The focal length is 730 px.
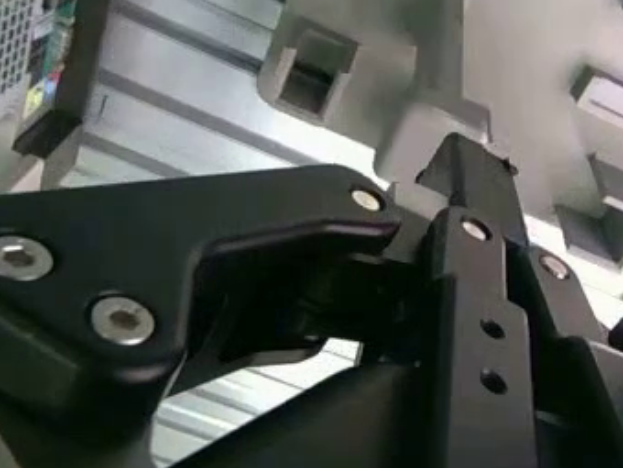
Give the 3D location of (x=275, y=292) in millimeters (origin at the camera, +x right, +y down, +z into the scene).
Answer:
(-5, 9, 110)

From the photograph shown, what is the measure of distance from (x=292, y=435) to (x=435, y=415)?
15 millimetres

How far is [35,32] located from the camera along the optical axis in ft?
1.05

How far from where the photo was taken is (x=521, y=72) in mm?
339

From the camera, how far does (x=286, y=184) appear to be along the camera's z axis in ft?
0.37

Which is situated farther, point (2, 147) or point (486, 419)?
point (2, 147)

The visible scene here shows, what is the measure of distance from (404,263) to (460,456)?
4.8 cm

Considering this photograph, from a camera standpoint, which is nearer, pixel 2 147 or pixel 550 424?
pixel 550 424

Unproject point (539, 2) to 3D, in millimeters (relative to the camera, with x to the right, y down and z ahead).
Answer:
(104, -106, 319)

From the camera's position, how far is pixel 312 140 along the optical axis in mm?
387

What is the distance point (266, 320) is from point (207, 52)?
282mm

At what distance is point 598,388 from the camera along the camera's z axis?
8.9 cm

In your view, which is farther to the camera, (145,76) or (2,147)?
(145,76)

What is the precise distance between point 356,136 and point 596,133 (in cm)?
12.2

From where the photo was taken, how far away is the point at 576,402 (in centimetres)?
9.3

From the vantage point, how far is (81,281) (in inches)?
3.10

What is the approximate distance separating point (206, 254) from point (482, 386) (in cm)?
3.7

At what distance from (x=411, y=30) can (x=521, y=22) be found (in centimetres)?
5.2

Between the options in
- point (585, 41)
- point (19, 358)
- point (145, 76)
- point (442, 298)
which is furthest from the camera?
point (145, 76)

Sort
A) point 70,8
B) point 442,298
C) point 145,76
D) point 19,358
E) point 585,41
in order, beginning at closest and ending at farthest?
point 19,358 < point 442,298 < point 585,41 < point 70,8 < point 145,76

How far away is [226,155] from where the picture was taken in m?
0.40

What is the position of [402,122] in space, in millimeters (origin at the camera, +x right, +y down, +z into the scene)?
(27, -33, 216)

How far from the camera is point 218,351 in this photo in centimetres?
10.7
